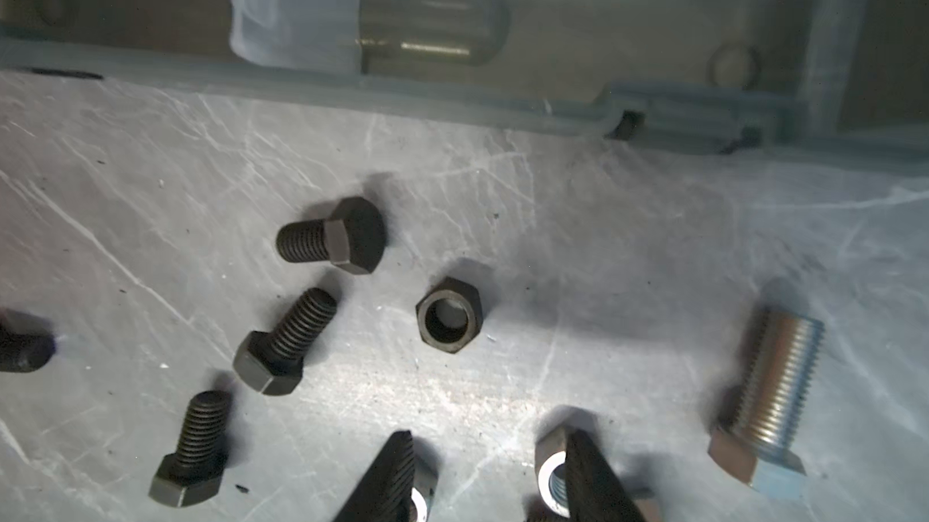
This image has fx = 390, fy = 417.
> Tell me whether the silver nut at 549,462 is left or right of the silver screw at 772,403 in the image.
left
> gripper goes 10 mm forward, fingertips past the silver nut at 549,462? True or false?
False.
